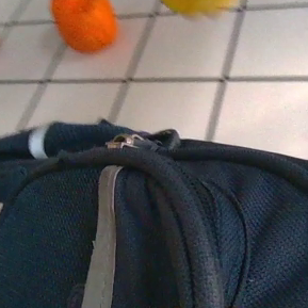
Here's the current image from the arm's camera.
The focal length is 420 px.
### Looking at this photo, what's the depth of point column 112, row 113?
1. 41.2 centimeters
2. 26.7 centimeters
1.

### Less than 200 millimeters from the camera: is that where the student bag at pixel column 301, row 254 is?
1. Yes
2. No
1.

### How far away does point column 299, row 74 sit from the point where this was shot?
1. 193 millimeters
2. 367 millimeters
2.

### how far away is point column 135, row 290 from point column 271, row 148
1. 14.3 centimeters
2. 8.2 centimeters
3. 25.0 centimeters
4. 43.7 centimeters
3.

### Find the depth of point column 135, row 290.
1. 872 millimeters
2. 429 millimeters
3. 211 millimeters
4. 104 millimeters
4.

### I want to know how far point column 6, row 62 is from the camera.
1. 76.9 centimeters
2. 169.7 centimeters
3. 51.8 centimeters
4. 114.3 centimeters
3.

